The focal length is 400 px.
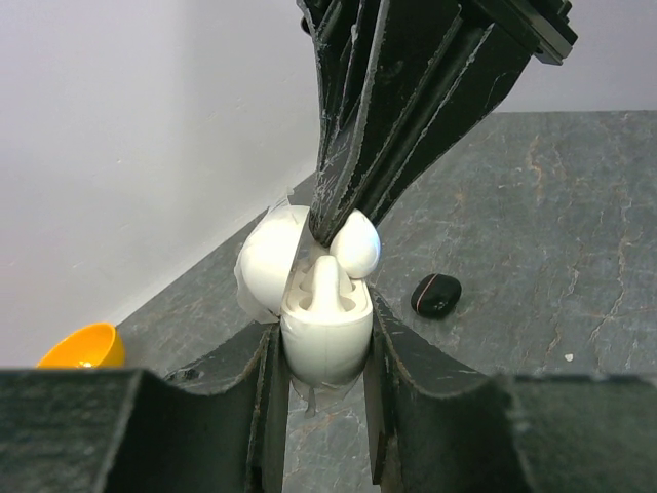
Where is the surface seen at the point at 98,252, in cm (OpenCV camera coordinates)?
(-36.0, 0.6, 60.9)

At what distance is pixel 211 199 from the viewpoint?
0.716 metres

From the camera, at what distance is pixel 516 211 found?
50.9 centimetres

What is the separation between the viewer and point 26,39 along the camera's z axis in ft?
1.653

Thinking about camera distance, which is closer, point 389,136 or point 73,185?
point 389,136

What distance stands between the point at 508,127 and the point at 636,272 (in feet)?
1.266

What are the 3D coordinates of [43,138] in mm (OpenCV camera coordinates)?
(-391, -148, 536)

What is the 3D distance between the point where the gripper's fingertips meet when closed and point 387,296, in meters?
0.327

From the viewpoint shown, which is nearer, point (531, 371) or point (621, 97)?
point (531, 371)

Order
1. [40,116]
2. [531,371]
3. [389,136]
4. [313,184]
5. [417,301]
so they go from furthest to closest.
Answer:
[313,184] > [40,116] > [417,301] > [531,371] > [389,136]

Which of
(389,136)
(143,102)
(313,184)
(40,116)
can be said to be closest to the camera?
(389,136)

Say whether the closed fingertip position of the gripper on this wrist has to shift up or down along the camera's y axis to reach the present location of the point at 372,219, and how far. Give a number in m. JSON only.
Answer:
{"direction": "up", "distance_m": 0.028}

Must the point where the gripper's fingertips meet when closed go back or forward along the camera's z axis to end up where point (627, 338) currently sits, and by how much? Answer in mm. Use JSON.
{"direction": "forward", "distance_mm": 182}

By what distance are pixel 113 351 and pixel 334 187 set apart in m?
0.460

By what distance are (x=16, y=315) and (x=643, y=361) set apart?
72.8 centimetres

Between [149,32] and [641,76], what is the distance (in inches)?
29.10

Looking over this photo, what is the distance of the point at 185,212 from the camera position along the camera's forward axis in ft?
2.258

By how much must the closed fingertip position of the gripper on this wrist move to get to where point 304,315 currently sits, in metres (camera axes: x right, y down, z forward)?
(-0.006, -0.002, -0.051)

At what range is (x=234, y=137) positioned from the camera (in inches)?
28.37

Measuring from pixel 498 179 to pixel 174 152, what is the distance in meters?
0.507

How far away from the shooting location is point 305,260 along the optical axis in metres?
0.128

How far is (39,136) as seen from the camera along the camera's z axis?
532 mm

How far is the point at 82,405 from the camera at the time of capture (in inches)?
1.28

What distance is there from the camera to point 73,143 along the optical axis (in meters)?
0.560

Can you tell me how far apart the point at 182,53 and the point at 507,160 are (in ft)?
1.745

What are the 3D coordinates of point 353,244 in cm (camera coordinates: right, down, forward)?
(0.6, -0.1, 12.3)
